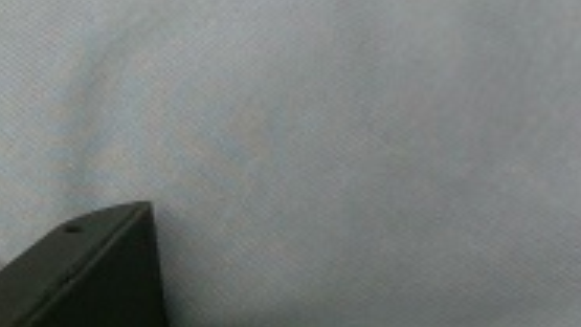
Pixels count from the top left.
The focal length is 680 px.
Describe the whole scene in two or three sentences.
A blurry close-up of grey woven fabric with soft folds and a fine diagonal texture fills nearly all of the view. A black, angular piece, probably part of the gripper, juts in at the lower left corner. No other separate objects can be made out.
Depth estimate for the cloth seen at (394, 111), please. Round it. Write numbers in words.
eleven centimetres
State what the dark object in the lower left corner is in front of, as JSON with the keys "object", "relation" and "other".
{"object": "dark angular object", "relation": "in front of", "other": "grey fabric"}
Range to the point at (488, 174)? Round it. Write numbers in words.
eleven centimetres
Estimate the distance from the camera to the point at (177, 199). Round it. Write numbers in words.
eleven centimetres
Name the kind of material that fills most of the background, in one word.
Fabric
what is distance between the point at (456, 20) and the cloth seen at (394, 111)
Round it. Write numbers in words.
two centimetres
